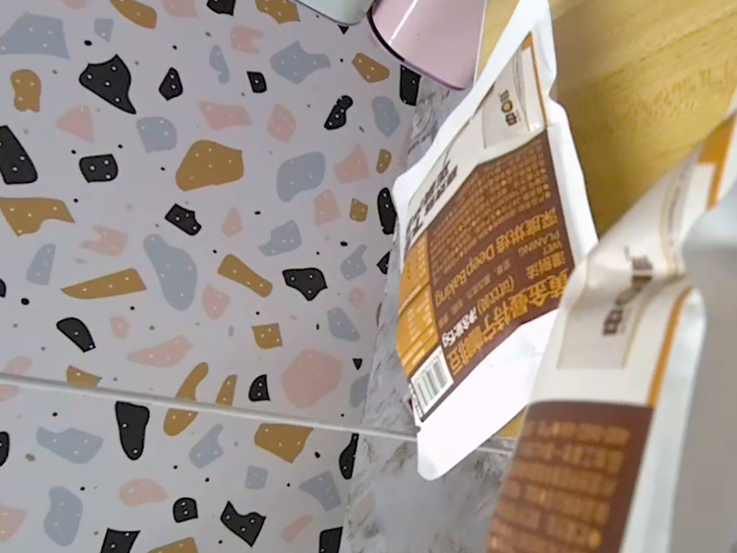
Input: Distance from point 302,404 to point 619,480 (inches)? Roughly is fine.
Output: 27 inches.
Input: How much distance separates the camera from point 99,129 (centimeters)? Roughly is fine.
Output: 69 centimeters.
